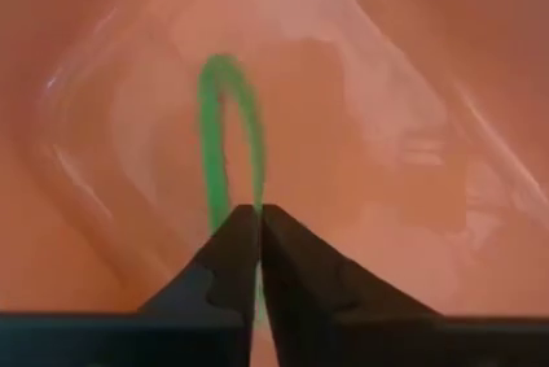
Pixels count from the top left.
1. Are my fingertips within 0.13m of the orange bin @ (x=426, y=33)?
yes
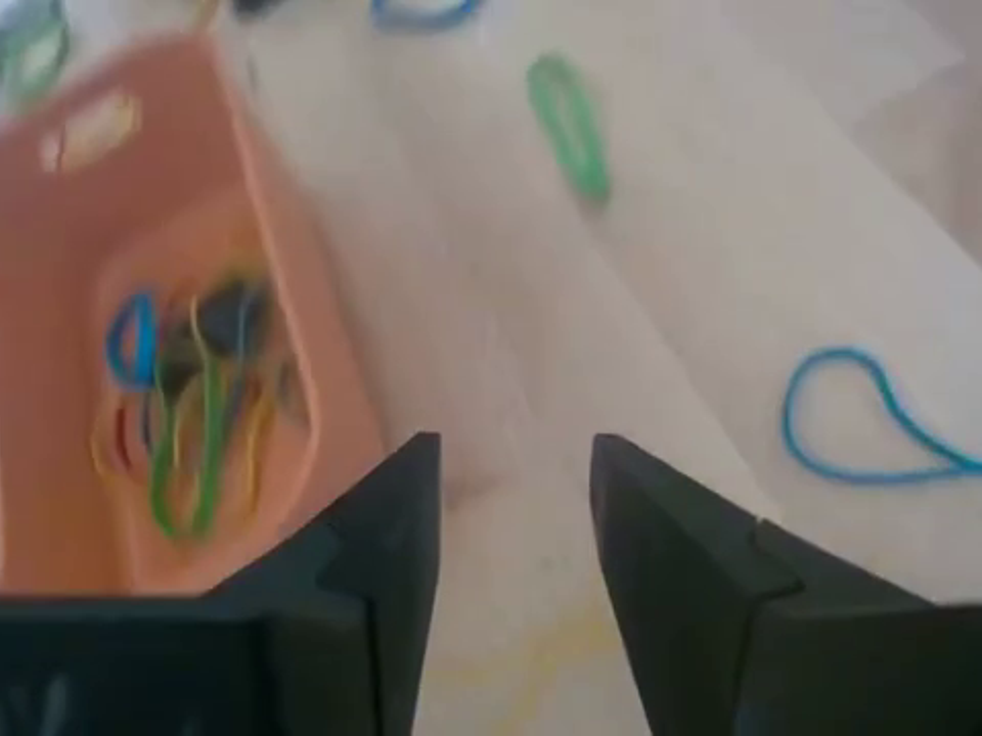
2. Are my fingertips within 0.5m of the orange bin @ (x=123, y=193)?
yes
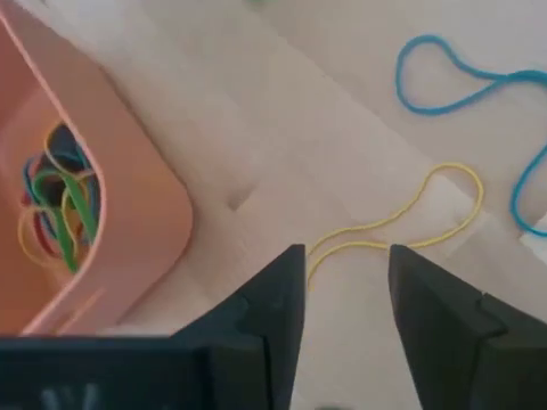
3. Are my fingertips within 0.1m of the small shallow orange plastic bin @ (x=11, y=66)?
no
